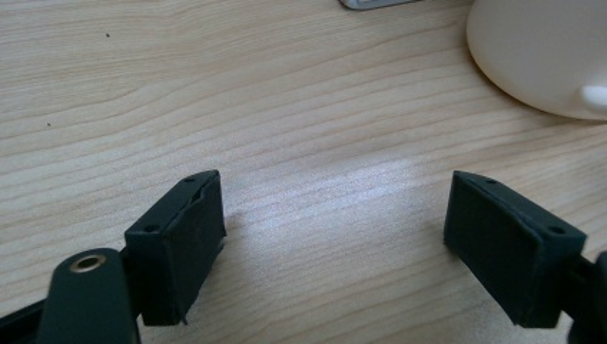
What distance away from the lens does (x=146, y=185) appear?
11.4 cm

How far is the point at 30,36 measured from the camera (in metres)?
0.153

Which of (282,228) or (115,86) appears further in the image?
(115,86)

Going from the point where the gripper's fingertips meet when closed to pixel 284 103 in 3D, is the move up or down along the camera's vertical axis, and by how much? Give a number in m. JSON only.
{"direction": "up", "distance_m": 0.036}

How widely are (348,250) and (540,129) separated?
0.312 ft

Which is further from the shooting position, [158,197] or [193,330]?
[158,197]

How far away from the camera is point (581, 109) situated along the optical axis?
114mm

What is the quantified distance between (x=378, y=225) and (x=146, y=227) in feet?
0.239

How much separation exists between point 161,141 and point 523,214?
0.120 meters

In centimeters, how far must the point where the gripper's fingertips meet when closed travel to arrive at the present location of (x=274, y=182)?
2.1

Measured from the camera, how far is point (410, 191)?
0.113 meters

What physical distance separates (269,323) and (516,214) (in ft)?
0.234

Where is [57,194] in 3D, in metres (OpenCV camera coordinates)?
(-0.090, 0.008, 0.112)

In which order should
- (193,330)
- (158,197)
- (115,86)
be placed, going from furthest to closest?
1. (115,86)
2. (158,197)
3. (193,330)

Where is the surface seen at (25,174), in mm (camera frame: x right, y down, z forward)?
(-105, 1, 116)

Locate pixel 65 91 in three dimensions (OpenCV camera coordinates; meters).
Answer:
(-0.105, -0.036, 0.136)

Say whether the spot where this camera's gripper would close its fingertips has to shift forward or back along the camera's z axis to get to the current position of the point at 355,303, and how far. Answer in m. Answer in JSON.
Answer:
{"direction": "back", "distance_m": 0.018}

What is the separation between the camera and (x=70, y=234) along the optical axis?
10.5 centimetres

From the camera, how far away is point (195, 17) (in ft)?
0.523

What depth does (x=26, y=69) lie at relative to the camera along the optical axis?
0.142 m

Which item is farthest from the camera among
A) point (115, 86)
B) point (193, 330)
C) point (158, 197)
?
point (115, 86)

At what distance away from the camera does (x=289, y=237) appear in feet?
0.344

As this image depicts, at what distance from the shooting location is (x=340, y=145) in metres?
0.122

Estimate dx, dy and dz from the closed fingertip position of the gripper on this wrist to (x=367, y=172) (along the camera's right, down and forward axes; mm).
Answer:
(14, -7, 3)

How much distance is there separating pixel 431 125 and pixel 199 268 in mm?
102

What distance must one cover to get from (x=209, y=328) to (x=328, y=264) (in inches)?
1.60

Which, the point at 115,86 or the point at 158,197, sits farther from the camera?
the point at 115,86
